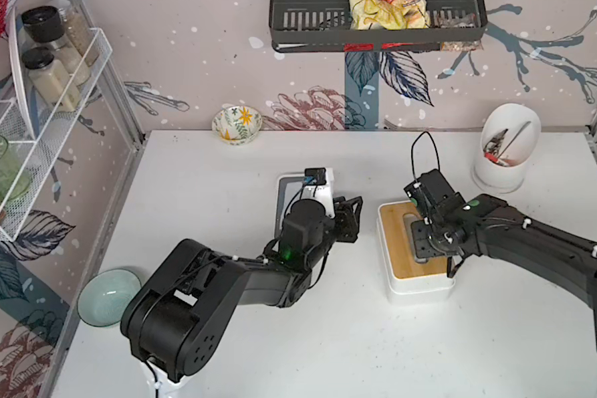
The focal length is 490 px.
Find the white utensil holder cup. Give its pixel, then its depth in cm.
(511, 136), 105.7 cm
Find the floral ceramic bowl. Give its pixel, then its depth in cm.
(235, 124), 122.3 cm
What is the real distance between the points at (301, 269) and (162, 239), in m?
0.415
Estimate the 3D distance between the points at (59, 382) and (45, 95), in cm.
50.1
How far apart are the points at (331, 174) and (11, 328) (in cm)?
60.4
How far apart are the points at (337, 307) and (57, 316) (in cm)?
54.2
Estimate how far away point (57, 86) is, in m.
0.783
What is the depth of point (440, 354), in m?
0.877
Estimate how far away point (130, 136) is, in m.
1.237
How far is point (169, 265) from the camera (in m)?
0.547
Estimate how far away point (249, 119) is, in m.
1.222
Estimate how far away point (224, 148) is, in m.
1.186
